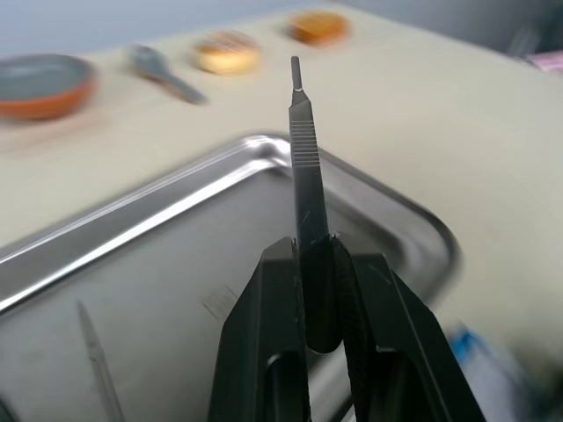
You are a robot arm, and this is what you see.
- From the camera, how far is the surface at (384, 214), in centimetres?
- Approximately 27.8 cm.
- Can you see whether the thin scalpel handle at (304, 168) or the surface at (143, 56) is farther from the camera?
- The surface at (143, 56).
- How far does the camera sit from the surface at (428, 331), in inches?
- Approximately 2.5 in.
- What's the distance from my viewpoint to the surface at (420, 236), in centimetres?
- Approximately 26.1 cm.
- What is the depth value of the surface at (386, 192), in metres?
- Approximately 0.281 m.
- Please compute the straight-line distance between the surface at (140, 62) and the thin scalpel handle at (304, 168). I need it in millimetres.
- Approximately 456 mm.
